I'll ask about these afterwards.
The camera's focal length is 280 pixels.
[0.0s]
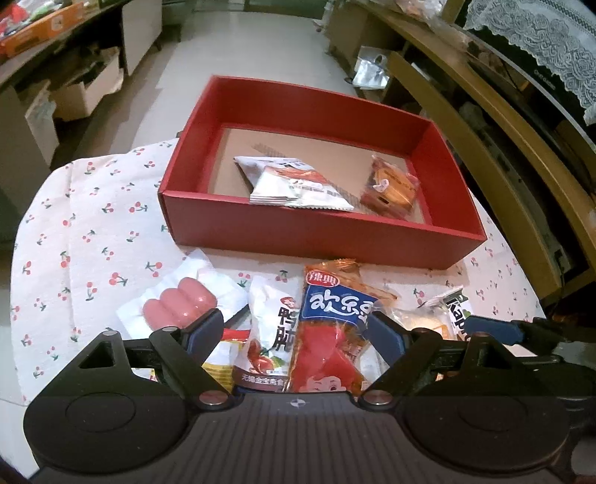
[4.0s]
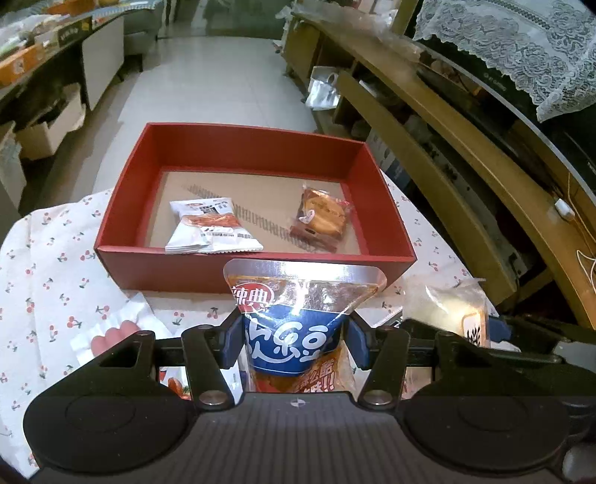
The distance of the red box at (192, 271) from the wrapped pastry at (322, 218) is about 6.1 inches.
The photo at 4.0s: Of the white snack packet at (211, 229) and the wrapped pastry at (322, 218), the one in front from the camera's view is the white snack packet.
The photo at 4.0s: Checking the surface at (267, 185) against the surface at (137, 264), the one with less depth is the surface at (137, 264).
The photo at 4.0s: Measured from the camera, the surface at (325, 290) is 5.4 inches away.
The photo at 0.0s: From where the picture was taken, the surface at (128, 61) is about 24.7 inches away.
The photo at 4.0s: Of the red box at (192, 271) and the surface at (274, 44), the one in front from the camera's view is the red box at (192, 271).
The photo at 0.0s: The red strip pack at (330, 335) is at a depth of 7.1 inches.
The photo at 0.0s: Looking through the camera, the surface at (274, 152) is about 12.3 inches away.
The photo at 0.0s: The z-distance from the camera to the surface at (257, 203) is 7.0 inches.
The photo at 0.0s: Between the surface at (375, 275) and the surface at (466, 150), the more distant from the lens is the surface at (466, 150).
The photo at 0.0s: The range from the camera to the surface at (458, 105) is 18.3 inches.
